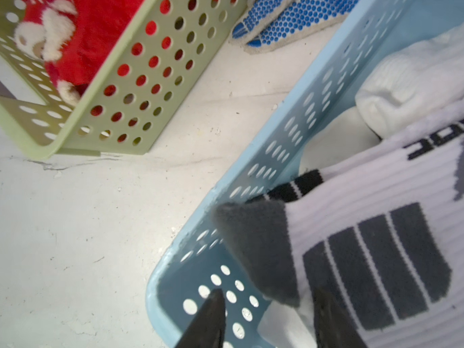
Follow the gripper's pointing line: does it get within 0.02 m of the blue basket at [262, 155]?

No

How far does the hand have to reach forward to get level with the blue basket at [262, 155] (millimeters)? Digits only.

46

